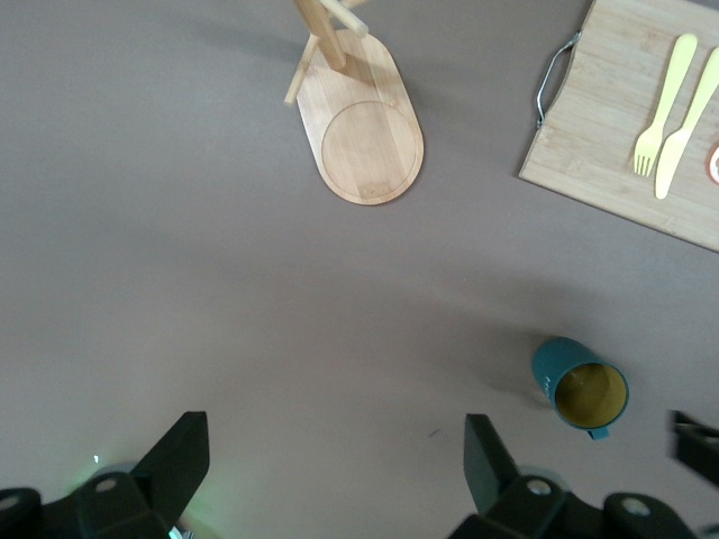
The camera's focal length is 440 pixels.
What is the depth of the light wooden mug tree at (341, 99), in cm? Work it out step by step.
Physical span: about 13.1 cm
Edges: (302, 118), (398, 74)
Span in pixels = sqrt((398 - 302)^2 + (118 - 74)^2) = 106 px
Depth = focal length * physical span / span in pixels = 440 * 13.1 / 106 = 54.4 cm
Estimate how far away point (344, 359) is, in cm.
60.4
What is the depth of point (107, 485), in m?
0.104
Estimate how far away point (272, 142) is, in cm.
57.2
